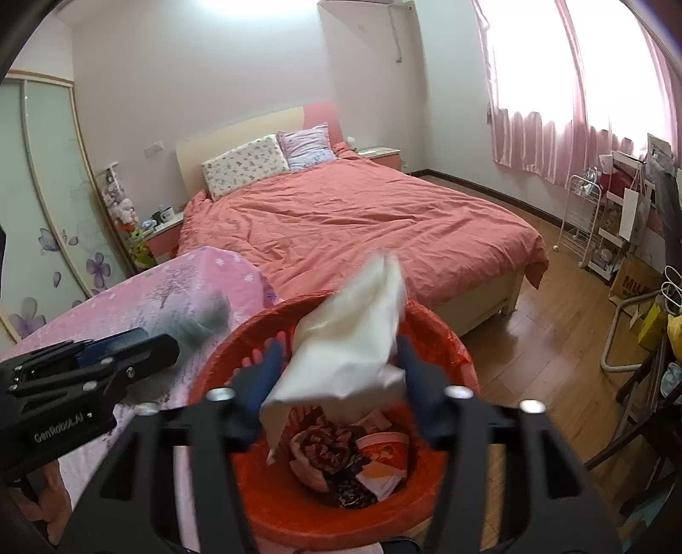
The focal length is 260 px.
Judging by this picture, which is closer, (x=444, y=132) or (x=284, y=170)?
(x=284, y=170)

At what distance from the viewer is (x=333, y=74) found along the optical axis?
75.85 inches

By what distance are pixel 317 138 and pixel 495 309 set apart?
6.265ft

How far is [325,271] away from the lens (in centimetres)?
74.4

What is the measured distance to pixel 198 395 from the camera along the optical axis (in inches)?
8.38

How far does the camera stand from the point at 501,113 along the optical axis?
5.174 ft

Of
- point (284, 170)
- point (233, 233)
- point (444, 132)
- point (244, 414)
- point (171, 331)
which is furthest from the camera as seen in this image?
point (444, 132)

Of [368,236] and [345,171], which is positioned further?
[345,171]

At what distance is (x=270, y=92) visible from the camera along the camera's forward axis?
1.820 metres

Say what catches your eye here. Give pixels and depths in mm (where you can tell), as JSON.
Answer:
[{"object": "red-and-white wrapper", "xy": [384, 448], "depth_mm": 325}, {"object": "dark red patterned cloth", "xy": [324, 442], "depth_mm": 324}, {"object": "white paper bag", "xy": [349, 345]}]

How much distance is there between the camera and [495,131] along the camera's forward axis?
1712 millimetres

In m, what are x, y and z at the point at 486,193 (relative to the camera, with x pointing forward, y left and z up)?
(2.201, -1.427, 0.833)

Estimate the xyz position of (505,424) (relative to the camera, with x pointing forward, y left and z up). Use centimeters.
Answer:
(6.1, -5.2, -4.6)

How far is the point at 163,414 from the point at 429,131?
3158 mm

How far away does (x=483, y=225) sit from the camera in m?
0.838

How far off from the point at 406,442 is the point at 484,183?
2.551 meters

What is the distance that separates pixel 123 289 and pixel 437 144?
300.4 centimetres

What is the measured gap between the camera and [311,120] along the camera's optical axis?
2.025 m
